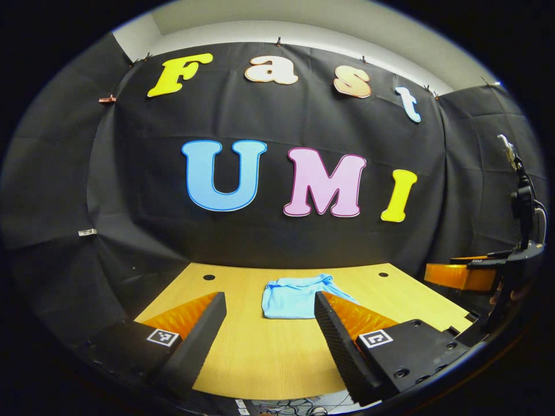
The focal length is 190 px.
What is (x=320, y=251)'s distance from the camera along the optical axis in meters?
0.791

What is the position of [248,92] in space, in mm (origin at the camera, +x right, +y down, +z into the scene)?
(-123, -575, 657)

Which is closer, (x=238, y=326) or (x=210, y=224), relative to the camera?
(x=238, y=326)

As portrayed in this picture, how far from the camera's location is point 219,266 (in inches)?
31.07

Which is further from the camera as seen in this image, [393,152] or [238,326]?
[393,152]

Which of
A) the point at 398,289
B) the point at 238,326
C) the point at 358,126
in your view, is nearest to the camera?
the point at 238,326

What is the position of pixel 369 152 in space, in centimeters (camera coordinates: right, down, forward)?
(42.0, -29.0, 73.9)

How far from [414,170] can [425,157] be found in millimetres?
151

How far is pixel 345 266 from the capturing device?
32.14 inches

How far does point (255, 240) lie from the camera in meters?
0.756

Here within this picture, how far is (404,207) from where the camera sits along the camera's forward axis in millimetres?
790

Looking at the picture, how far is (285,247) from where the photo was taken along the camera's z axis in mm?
773

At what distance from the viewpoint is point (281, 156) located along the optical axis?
2.324 feet

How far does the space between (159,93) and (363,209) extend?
1.171 m

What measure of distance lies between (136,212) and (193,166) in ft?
1.207

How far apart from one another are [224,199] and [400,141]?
0.909 metres

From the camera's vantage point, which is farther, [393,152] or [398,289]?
[393,152]

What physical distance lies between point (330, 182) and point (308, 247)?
328 millimetres

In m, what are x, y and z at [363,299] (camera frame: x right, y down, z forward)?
(0.318, 0.376, 0.550)

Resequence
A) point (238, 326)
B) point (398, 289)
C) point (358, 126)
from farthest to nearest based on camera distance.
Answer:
point (358, 126) → point (398, 289) → point (238, 326)

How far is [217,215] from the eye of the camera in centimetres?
72.0

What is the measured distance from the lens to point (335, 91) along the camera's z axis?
0.690 meters

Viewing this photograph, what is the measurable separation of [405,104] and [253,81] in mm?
856
